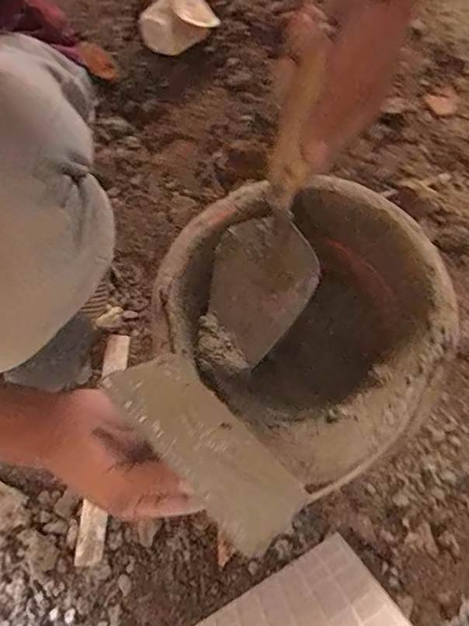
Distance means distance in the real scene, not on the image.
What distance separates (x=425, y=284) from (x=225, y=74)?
40.8 centimetres

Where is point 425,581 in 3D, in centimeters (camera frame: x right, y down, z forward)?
(19.7, 27.6, 56.1)

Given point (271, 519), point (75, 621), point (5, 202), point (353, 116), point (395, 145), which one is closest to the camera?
point (5, 202)

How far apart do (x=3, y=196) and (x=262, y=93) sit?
0.539m

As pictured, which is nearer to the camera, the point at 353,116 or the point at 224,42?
the point at 353,116

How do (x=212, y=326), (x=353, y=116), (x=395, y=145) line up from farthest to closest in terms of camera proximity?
(x=395, y=145) → (x=212, y=326) → (x=353, y=116)

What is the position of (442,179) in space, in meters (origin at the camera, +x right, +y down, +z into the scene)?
(0.255, -0.164, 0.629)

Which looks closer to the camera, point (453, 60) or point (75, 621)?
point (75, 621)

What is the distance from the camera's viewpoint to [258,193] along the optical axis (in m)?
0.461

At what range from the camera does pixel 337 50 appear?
33.6 centimetres

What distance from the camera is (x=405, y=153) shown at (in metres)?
0.638

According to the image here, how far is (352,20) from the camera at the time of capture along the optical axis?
0.329 metres

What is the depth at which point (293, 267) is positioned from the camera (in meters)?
0.444

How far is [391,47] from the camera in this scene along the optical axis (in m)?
0.325

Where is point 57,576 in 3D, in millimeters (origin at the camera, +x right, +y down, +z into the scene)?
(-181, 268, 544)

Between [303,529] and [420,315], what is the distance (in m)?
0.274

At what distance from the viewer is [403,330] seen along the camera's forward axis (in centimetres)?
48.4

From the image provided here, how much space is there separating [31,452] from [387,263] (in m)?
0.341

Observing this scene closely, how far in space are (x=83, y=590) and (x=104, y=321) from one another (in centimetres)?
27.5

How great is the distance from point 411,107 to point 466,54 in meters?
0.116

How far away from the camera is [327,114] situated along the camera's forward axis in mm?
352

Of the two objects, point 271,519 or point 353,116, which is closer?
point 271,519

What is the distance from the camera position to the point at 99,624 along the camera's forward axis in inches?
21.26
